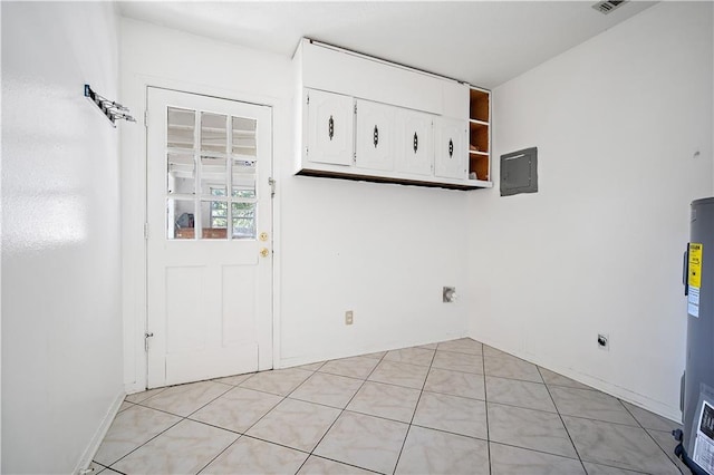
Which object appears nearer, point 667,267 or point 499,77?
point 667,267

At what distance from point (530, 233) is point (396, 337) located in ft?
4.94

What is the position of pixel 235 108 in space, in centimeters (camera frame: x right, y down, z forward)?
(-91, -97, 246)

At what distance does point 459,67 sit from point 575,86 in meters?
0.90

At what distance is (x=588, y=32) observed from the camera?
7.57 ft

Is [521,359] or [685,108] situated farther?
[521,359]

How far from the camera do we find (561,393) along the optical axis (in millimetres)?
2221

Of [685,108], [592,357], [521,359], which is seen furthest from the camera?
[521,359]

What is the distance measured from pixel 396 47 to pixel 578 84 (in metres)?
1.40

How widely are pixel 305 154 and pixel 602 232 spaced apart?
2174mm

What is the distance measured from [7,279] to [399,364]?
2.43m

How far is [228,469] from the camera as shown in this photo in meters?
1.47

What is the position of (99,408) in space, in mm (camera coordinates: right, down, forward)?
(-1318, 878, 1678)

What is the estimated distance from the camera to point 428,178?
2.83 m

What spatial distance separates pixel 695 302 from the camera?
138 cm

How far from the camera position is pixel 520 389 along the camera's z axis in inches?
89.0

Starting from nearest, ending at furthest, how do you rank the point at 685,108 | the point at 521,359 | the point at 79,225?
the point at 79,225 → the point at 685,108 → the point at 521,359

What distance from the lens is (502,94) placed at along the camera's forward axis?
311cm

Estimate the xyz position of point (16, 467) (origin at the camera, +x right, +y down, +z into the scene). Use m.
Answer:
(-0.97, 0.66, 0.93)

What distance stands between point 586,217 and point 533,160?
2.18 feet

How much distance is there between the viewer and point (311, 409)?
1.98 meters

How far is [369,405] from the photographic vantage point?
2.04 meters
